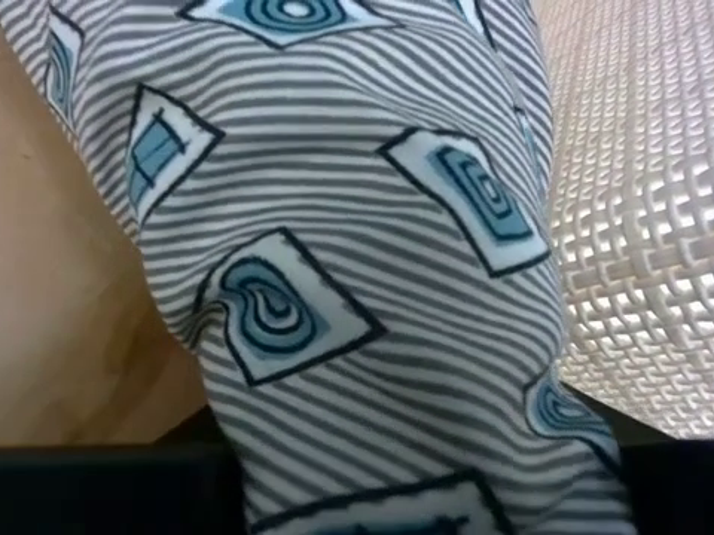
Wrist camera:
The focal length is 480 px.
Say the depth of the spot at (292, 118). Roughly 6.6 centimeters.
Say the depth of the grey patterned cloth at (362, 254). Roughly 6.2 centimeters.
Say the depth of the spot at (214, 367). Roughly 6.4 centimeters.
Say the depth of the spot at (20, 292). Roughly 8.9 centimeters.
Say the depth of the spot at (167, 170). Roughly 6.8 centimeters.
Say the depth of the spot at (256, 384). Roughly 6.1 centimeters.
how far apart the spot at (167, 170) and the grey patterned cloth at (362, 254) They're about 3.1 centimeters apart.
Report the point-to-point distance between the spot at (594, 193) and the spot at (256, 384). My estimate is 8.9 centimeters.
